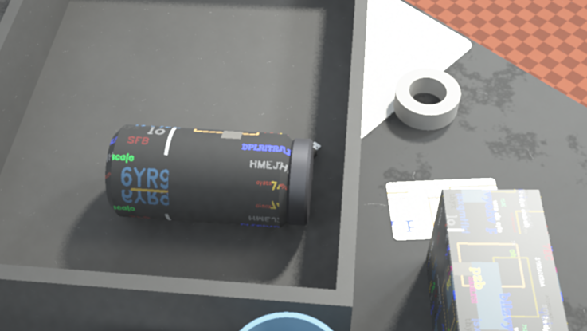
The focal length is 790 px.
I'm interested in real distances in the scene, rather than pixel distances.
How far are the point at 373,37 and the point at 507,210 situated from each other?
279mm

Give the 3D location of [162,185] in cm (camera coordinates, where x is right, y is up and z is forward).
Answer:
(-9.3, -1.4, 55.8)

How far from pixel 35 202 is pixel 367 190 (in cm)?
26.4

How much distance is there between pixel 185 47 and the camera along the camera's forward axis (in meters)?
0.73

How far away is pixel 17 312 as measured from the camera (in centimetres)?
53.0

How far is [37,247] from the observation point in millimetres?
594

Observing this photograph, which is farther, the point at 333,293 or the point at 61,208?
the point at 61,208

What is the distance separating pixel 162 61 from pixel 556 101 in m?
0.35

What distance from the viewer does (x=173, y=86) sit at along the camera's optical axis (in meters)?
0.70

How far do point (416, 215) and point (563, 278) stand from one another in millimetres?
115

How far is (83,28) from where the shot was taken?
74.6cm

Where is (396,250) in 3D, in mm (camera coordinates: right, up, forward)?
(77, -63, 594)

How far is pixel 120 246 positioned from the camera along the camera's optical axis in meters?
0.59

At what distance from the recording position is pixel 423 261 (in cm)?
58.7

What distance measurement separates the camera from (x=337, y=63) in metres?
0.71
